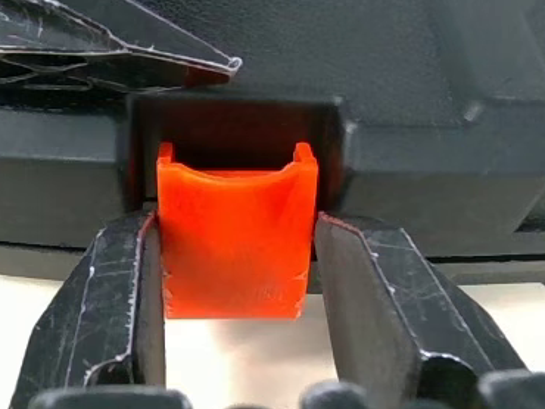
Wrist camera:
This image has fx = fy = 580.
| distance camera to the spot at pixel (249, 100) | 10.1 centimeters. |
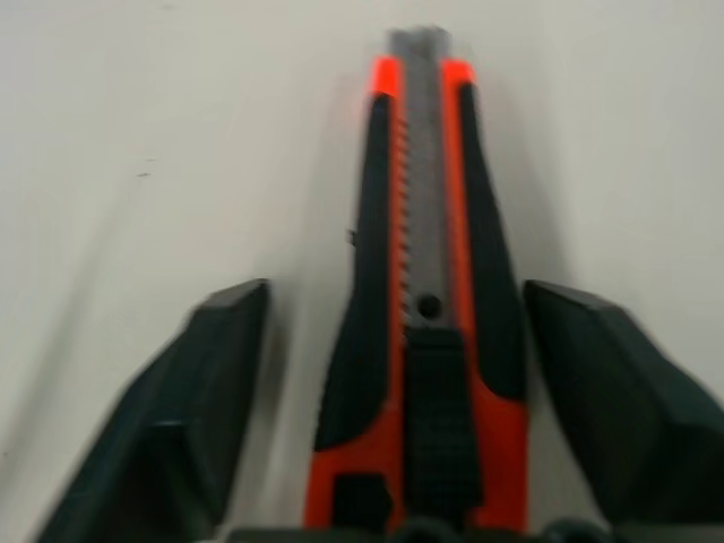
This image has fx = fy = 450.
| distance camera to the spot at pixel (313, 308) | 10.7 centimeters. |
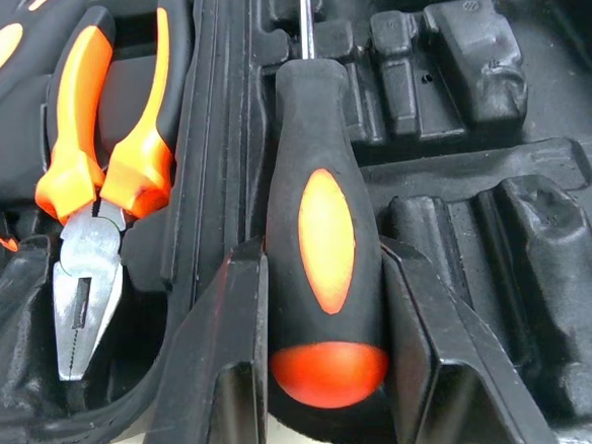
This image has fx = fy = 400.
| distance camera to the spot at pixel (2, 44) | 15.6 centimeters. |
